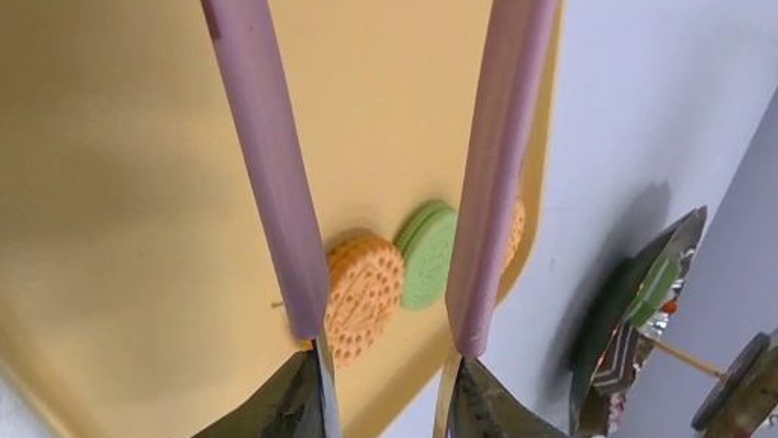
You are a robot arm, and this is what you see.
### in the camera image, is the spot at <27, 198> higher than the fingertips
Yes.

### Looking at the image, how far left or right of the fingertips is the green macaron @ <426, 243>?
1.2 cm right.

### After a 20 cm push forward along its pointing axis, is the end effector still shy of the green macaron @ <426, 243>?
No.

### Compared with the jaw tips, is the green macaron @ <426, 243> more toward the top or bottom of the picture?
Top.

